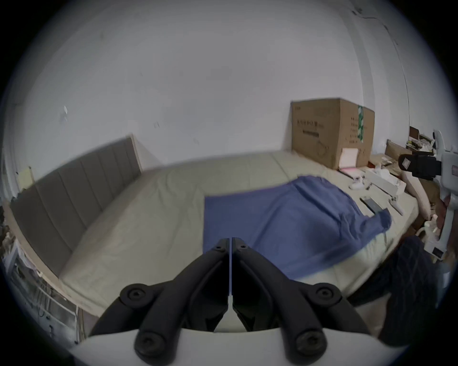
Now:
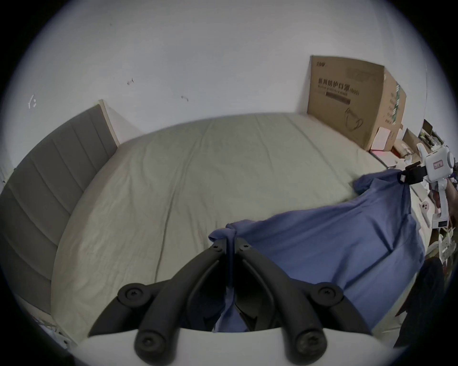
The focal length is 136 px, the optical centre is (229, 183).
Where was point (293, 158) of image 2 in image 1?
[265, 180]
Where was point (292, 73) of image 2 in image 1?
[276, 118]
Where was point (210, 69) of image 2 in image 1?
[214, 120]
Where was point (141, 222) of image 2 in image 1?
[169, 211]
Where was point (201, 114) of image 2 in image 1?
[208, 153]
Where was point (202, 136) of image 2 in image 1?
[208, 169]
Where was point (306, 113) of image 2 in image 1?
[291, 149]
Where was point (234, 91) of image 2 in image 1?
[232, 136]
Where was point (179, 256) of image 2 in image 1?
[192, 224]
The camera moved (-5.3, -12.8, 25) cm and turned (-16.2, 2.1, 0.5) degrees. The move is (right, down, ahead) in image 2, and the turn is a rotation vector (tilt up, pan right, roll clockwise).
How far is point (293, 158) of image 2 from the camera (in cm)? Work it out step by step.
In image 1: (265, 180)
Lens distortion: too large to triangulate
Depth ≈ 42.5 cm
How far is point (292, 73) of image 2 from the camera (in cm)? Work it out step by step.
In image 1: (276, 118)
Lens distortion: too large to triangulate
Depth ≈ 69.2 cm
